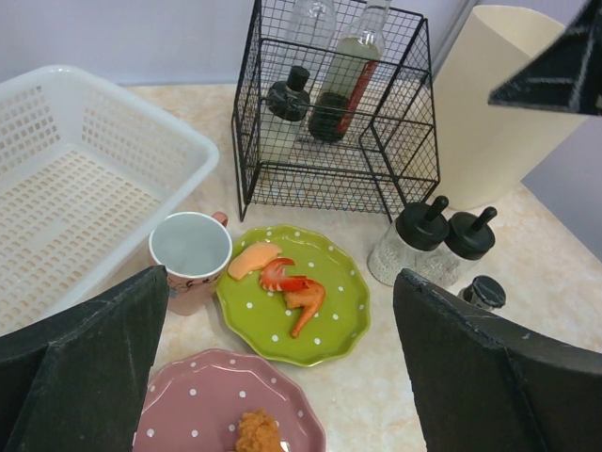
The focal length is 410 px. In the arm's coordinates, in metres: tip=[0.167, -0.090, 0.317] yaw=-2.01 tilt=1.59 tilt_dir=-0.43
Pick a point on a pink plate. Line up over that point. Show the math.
Pink plate: at (221, 383)
Spot straight below the gripper: below the image
Error right in the image ≈ 0.014 m
Error up in the image ≈ 0.072 m
Image right, in the arm's axes = (cos(yaw), sin(yaw)) = (cos(-2.01), sin(-2.01)) = (-0.425, -0.905)
Image up, in the arm's axes = (-sin(yaw), cos(yaw)) = (0.905, -0.425)
Move = error right × image right + error up × image up = 0.014 × (-0.425, -0.905) + 0.072 × (0.905, -0.425) = (0.059, -0.043) m
Goal = tip + move = (0.167, -0.090) + (0.059, -0.043) = (0.226, -0.133) m
Distance to move = √(0.059² + (-0.043)²) = 0.073 m
Already lined up (within 0.02 m)? 0.073 ≥ 0.02, so no
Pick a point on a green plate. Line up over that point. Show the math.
Green plate: at (260, 319)
Spot straight below the gripper: below the image
Error right in the image ≈ 0.052 m
Error up in the image ≈ 0.149 m
Image right, in the arm's axes = (cos(yaw), sin(yaw)) = (cos(-2.01), sin(-2.01)) = (-0.425, -0.905)
Image up, in the arm's axes = (-sin(yaw), cos(yaw)) = (0.905, -0.425)
Move = error right × image right + error up × image up = 0.052 × (-0.425, -0.905) + 0.149 × (0.905, -0.425) = (0.113, -0.110) m
Goal = tip + move = (0.167, -0.090) + (0.113, -0.110) = (0.280, -0.200) m
Distance to move = √(0.113² + (-0.110)²) = 0.158 m
Already lined up (within 0.02 m)? 0.158 ≥ 0.02, so no
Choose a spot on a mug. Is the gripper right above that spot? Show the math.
Mug: at (191, 247)
Spot straight below the gripper: below the image
Error right in the image ≈ -0.039 m
Error up in the image ≈ 0.198 m
Image right, in the arm's axes = (cos(yaw), sin(yaw)) = (cos(-2.01), sin(-2.01)) = (-0.425, -0.905)
Image up, in the arm's axes = (-sin(yaw), cos(yaw)) = (0.905, -0.425)
Move = error right × image right + error up × image up = -0.039 × (-0.425, -0.905) + 0.198 × (0.905, -0.425) = (0.196, -0.049) m
Goal = tip + move = (0.167, -0.090) + (0.196, -0.049) = (0.363, -0.139) m
Distance to move = √(0.196² + (-0.049)²) = 0.202 m
Lined up (within 0.02 m)? 0.202 ≥ 0.02, so no
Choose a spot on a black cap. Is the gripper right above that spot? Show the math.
Black cap: at (420, 223)
Spot straight below the gripper: below the image
Error right in the image ≈ 0.226 m
Error up in the image ≈ 0.245 m
Image right, in the arm's axes = (cos(yaw), sin(yaw)) = (cos(-2.01), sin(-2.01)) = (-0.425, -0.905)
Image up, in the arm's axes = (-sin(yaw), cos(yaw)) = (0.905, -0.425)
Move = error right × image right + error up × image up = 0.226 × (-0.425, -0.905) + 0.245 × (0.905, -0.425) = (0.126, -0.309) m
Goal = tip + move = (0.167, -0.090) + (0.126, -0.309) = (0.293, -0.399) m
Distance to move = √(0.126² + (-0.309)²) = 0.334 m
Lined up (within 0.02 m)? 0.334 ≥ 0.02, so no
